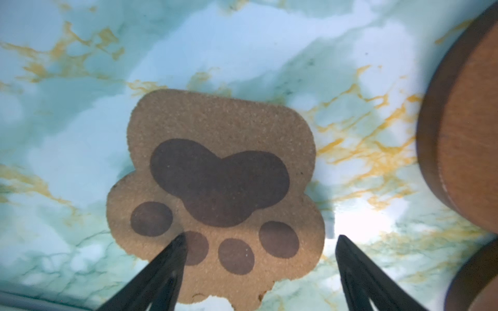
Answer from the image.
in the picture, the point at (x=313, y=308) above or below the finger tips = below
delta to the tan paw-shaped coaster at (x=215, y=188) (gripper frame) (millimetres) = 21 to the left, 30 up, 8 forward
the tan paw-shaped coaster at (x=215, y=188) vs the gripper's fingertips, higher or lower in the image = higher
